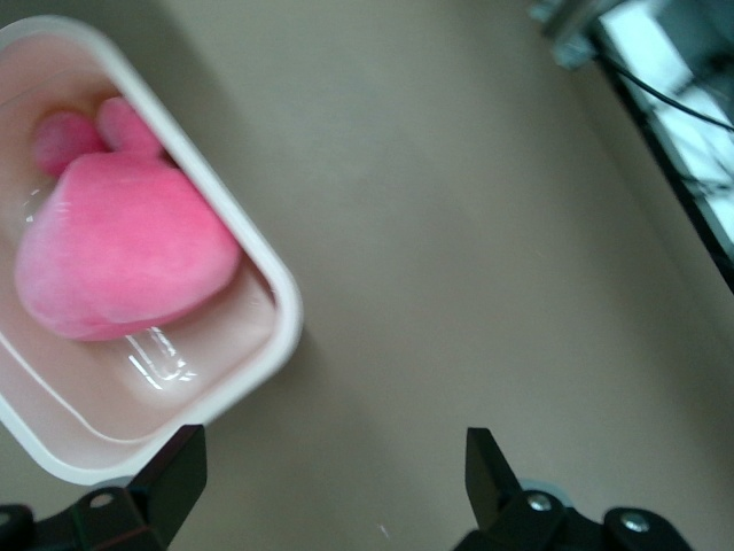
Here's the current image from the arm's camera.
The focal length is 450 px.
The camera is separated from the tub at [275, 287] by 349 millimeters.
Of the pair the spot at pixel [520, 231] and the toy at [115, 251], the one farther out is the spot at pixel [520, 231].
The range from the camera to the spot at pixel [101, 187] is 359 millimeters.
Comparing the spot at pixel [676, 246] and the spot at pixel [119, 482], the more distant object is the spot at pixel [676, 246].
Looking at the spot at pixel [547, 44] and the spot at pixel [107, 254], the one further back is the spot at pixel [547, 44].
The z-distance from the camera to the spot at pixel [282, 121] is 486 millimeters.
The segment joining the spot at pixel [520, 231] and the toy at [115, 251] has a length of 400 millimeters.
